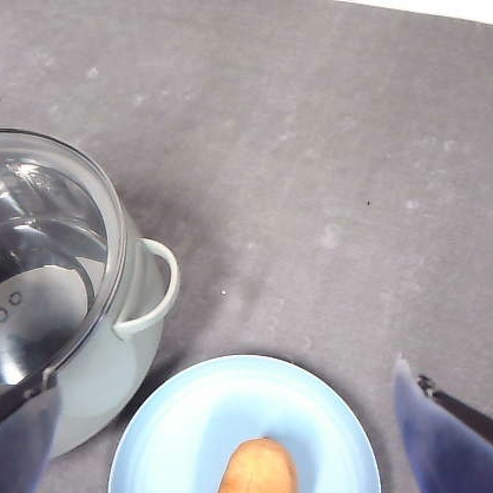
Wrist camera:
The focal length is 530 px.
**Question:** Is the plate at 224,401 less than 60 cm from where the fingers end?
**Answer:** Yes

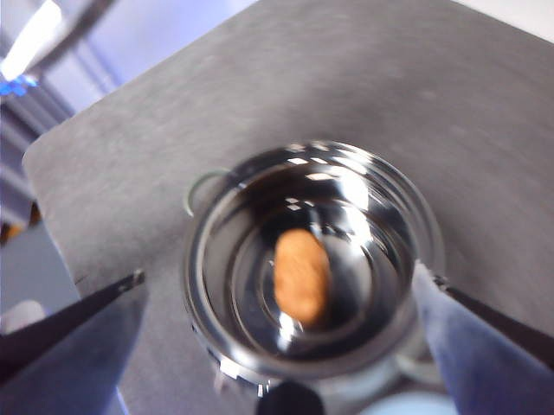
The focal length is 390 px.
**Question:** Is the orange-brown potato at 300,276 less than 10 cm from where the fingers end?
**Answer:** No

